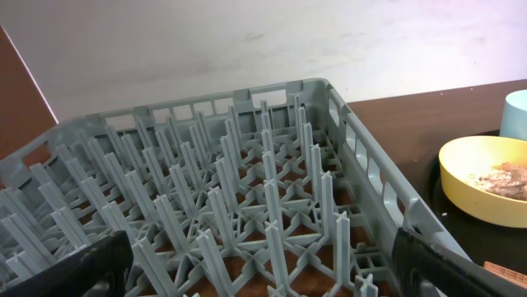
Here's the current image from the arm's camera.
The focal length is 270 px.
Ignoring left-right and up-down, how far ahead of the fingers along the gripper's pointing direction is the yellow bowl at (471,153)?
~21.8 cm
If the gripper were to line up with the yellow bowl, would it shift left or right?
right
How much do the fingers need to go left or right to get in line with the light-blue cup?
right by 30.4 cm
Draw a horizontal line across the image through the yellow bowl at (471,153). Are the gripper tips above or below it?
below
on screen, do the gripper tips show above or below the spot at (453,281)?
above
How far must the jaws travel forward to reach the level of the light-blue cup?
~23.0 cm
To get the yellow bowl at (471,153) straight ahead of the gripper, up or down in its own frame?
down
